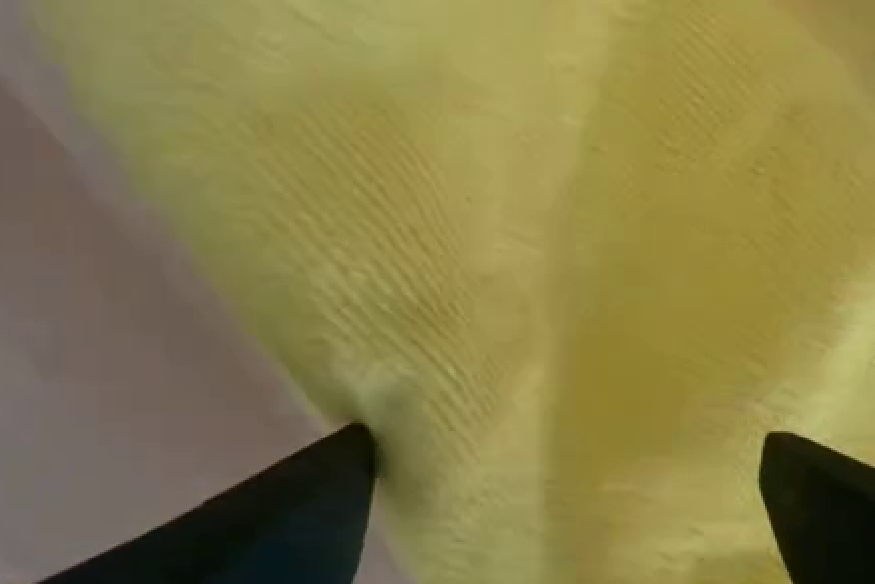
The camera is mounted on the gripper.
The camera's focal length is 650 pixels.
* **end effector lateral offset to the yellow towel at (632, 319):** right: 1.6 cm
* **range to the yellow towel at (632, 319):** 14.2 cm
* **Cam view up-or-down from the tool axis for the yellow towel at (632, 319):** up
